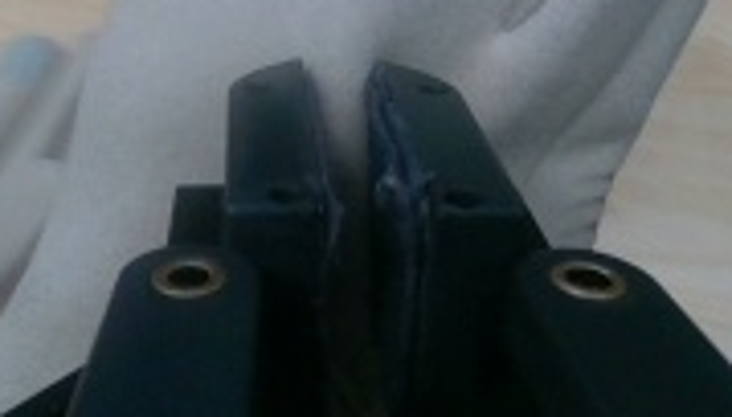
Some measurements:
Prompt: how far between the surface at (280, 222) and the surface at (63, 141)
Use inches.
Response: 9.0 in

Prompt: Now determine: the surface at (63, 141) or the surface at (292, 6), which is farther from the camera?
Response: The surface at (63, 141)

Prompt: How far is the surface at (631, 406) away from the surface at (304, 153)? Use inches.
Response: 1.4 in

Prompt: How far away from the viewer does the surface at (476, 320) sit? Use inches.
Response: 3.1 in

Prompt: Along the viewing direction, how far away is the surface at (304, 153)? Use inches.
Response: 3.3 in

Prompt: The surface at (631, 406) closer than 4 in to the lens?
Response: Yes

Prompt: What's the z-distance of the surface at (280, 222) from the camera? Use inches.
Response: 3.0 in

